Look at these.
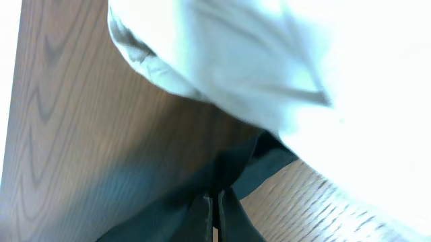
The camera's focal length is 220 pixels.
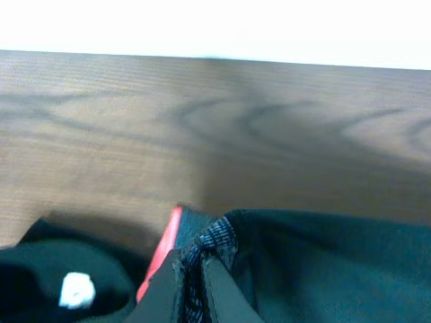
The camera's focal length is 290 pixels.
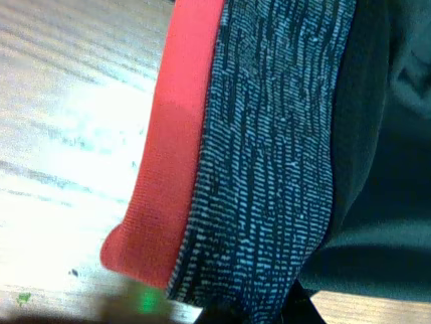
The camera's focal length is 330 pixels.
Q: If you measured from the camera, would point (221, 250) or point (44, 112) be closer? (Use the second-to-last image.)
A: Point (221, 250).
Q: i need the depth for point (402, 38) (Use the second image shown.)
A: Approx. 37.0 centimeters.
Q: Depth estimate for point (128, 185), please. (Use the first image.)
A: Approx. 25.0 centimeters.
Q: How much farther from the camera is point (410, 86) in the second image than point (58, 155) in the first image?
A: 9.2 centimeters.
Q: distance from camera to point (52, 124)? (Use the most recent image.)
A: Approx. 21.9 centimeters.
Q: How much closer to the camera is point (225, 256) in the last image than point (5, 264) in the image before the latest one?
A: 16.5 centimeters.
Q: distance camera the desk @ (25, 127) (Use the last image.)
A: Approx. 21.9 centimeters.
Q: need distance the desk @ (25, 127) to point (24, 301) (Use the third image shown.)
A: Approx. 14.0 centimeters.
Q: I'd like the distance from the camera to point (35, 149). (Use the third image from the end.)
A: Approx. 34.2 centimeters.
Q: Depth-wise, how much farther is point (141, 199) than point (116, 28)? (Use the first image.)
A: Approx. 6.8 centimeters.
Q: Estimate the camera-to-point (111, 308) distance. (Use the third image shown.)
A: Approx. 27.9 centimeters.
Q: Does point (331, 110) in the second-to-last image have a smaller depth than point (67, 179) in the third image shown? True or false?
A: False.
